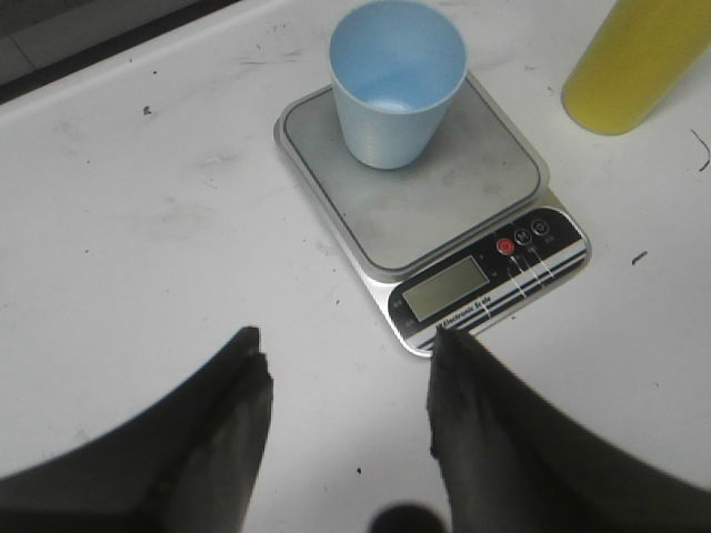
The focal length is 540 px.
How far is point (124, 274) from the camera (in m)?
0.366
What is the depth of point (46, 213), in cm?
38.1
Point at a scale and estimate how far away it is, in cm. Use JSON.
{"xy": [456, 238], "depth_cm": 34.5}
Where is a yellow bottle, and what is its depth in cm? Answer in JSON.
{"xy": [648, 41], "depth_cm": 33.8}
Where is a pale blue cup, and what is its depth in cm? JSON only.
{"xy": [396, 50], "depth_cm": 32.4}
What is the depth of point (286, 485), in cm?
32.1
